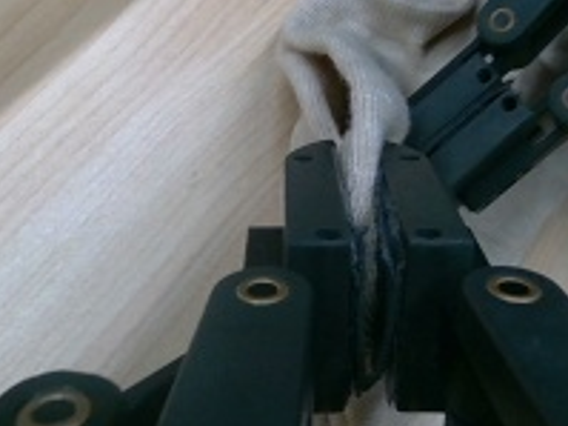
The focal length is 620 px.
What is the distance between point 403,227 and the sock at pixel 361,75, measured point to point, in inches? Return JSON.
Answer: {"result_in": 2.2}
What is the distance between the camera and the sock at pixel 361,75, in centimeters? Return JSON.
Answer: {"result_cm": 12.8}
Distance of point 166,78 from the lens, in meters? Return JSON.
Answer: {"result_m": 0.161}
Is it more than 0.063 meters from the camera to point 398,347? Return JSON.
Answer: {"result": true}
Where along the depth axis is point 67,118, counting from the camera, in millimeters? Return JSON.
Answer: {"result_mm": 152}
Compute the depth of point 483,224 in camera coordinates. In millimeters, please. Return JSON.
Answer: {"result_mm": 151}
